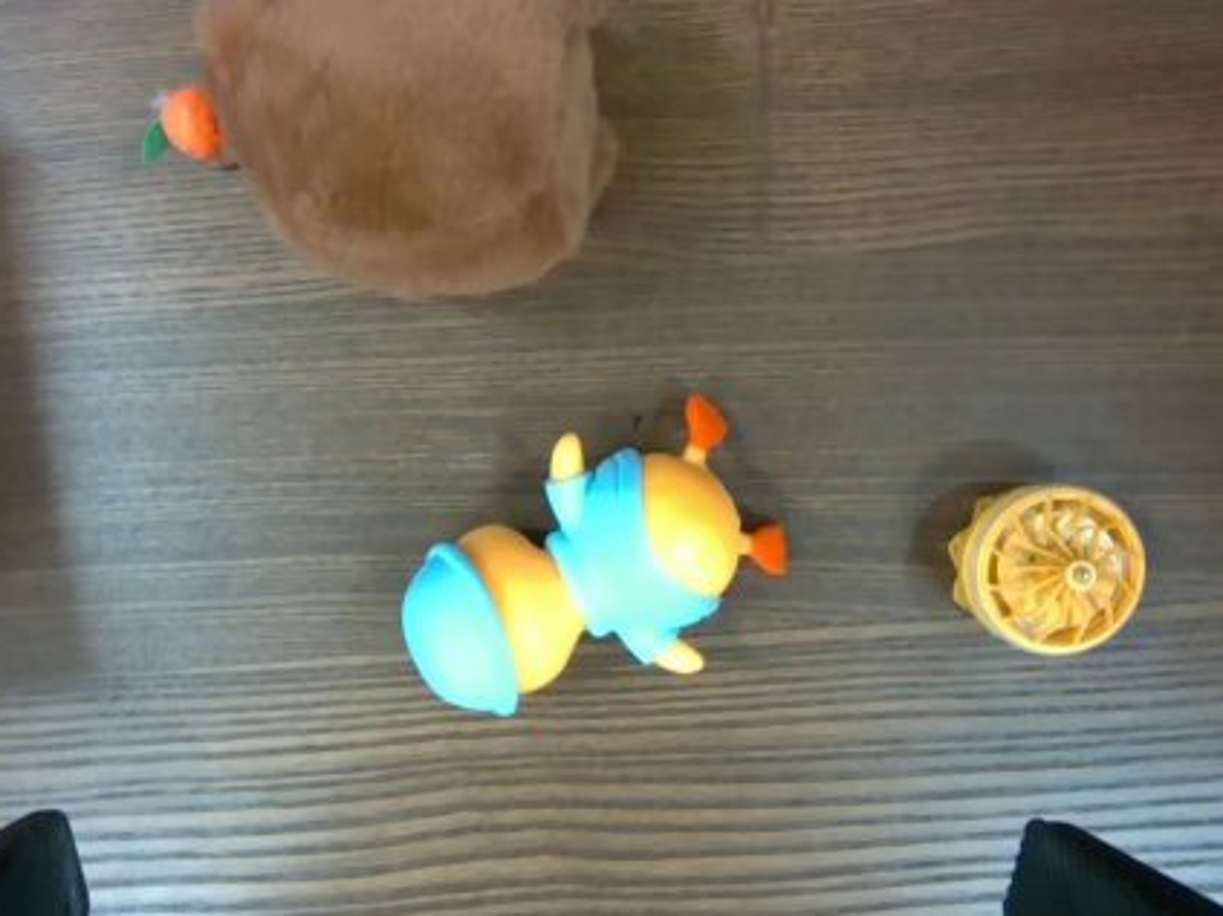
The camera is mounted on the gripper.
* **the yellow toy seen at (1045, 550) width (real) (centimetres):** 5.2
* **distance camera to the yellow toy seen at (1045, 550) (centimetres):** 27.6
